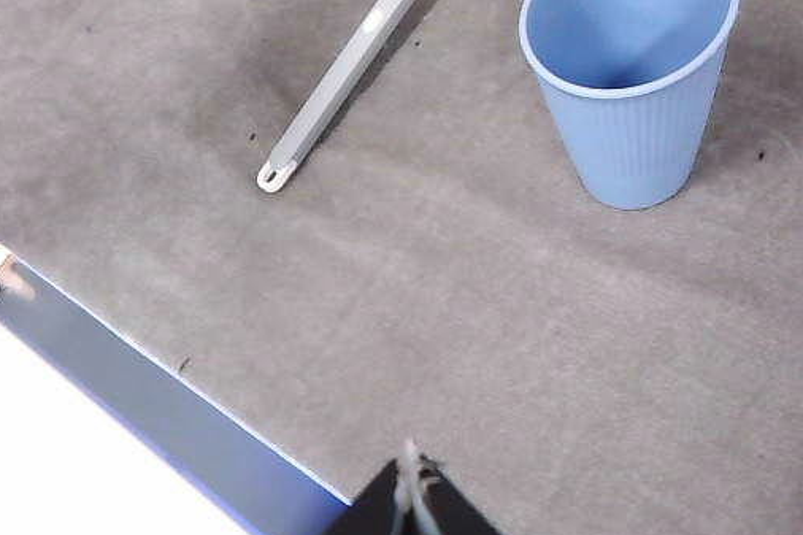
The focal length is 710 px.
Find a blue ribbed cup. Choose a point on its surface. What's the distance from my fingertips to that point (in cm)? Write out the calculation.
Where the fingertips would meet: pixel (410, 477), depth ~ 13.4 cm
Blue ribbed cup: pixel (626, 38), depth ~ 33.0 cm
Ahead = object depth - fingertip depth = 33.0 - 13.4 = 19.6 cm
Right of the fingertips ~ 9.9 cm
Down from the fingertips ~ -16.4 cm
Total distance = sqrt(ahead**2 + right**2 + down**2) = sqrt(19.6**2 + 9.9**2 + (-16.4)**2) = 27.4 cm
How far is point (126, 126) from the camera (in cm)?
50.3
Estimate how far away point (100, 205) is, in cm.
48.4
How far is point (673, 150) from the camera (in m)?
0.313
